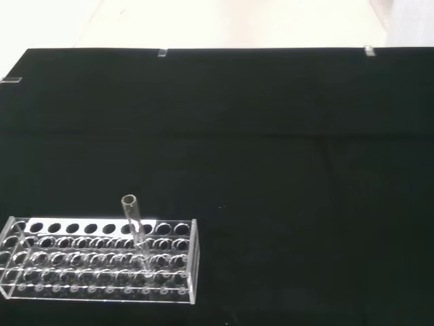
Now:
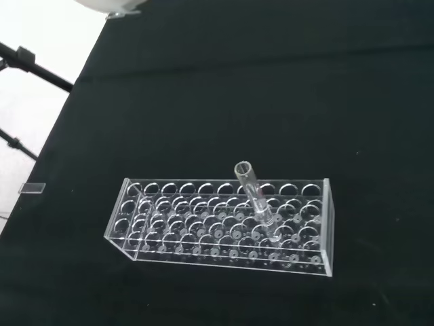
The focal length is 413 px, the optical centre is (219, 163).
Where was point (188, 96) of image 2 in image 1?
[78, 154]
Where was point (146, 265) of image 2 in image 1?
[19, 304]
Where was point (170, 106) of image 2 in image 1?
[59, 161]
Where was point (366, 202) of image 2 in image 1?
[224, 245]
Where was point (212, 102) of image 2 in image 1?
[100, 161]
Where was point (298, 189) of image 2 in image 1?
[171, 227]
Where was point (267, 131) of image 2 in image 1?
[148, 187]
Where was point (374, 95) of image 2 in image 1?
[234, 166]
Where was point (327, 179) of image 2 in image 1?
[194, 220]
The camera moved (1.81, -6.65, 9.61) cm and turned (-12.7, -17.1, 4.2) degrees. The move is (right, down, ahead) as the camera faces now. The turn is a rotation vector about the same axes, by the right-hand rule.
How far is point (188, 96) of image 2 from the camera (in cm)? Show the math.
Same point in image 1: (78, 154)
Lens distortion: small
Corrected for the turn = (78, 154) rotated by (12.7, 17.1, -4.2) degrees = (201, 69)
Disparity in y = 69 - 96 = -27 px
Pixels from centre = 69 - 163 = -94 px
Depth = (focal length · move down - pixels from centre · move ahead) / disparity = (413 · (-6.65) - (-94) · 9.61) / (-27) = (-2746.45 - (-903.34)) / (-27) = -1843.11 / (-27) = 68.3 cm
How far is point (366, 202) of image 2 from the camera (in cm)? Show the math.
Same point in image 1: (224, 245)
Lens distortion: small
Corrected for the turn = (224, 245) rotated by (12.7, 17.1, -4.2) degrees = (354, 148)
Disparity in y = 148 - 202 = -54 px
Pixels from centre = 148 - 163 = -15 px
Depth = (focal length · move down - pixels from centre · move ahead) / disparity = (413 · (-6.65) - (-15) · 9.61) / (-54) = (-2746.45 - (-144.15)) / (-54) = -2602.3 / (-54) = 48.2 cm
